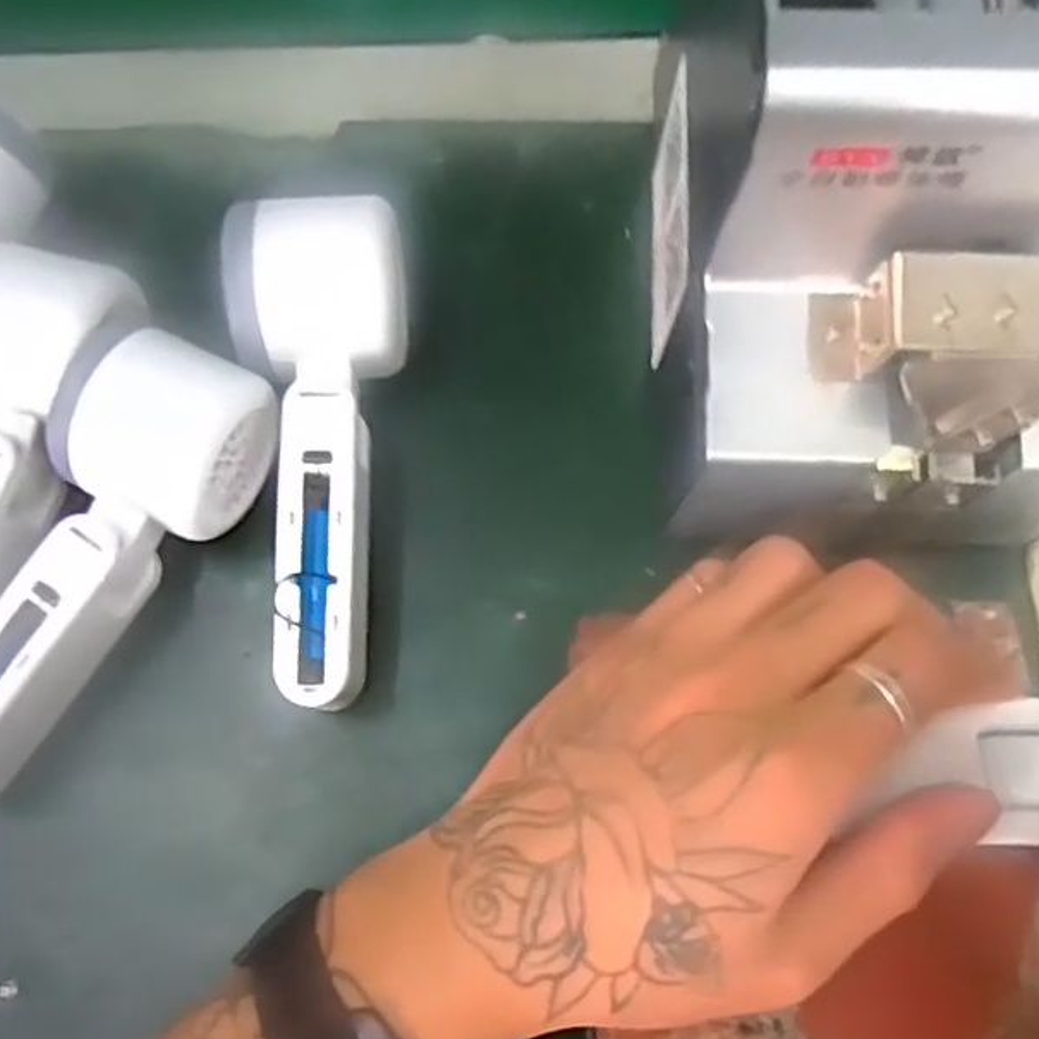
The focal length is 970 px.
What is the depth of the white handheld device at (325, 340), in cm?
31.2
